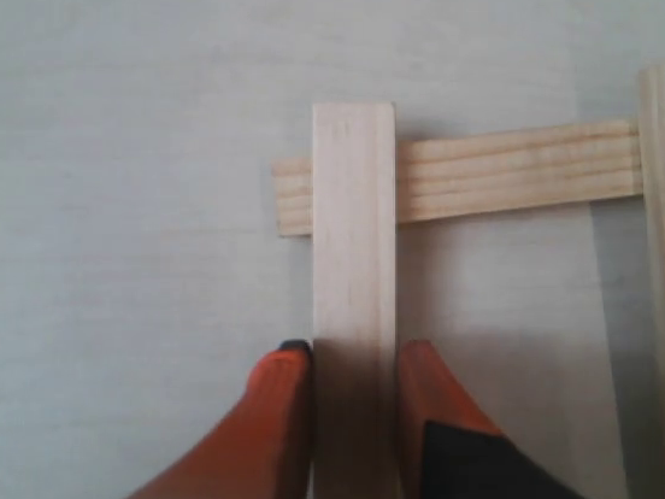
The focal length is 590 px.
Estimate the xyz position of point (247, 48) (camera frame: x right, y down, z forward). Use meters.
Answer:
(-0.020, -0.048, 0.142)

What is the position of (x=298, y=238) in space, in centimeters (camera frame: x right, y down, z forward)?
(-0.8, -0.3, 13.7)

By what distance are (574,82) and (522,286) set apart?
0.05m

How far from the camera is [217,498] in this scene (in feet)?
0.22

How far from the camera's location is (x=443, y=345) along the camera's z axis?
0.14m

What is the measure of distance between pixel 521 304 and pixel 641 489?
0.05m

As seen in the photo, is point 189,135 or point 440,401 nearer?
point 440,401

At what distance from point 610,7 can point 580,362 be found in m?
0.09

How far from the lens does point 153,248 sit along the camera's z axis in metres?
0.14

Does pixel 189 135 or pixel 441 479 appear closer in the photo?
pixel 441 479

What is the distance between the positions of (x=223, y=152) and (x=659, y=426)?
0.385 feet

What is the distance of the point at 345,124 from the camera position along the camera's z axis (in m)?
0.12

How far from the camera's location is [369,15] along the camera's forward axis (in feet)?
0.47

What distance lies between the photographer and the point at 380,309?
11.6 cm

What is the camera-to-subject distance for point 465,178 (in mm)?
135

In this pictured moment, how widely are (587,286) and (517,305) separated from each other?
0.057 feet

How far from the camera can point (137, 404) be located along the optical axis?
13.1 cm

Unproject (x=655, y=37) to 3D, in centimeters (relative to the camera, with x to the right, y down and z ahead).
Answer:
(8.2, -5.4, 14.8)

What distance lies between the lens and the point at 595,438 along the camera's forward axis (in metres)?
0.13

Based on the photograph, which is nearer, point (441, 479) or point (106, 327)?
point (441, 479)

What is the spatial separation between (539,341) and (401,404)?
4.4cm
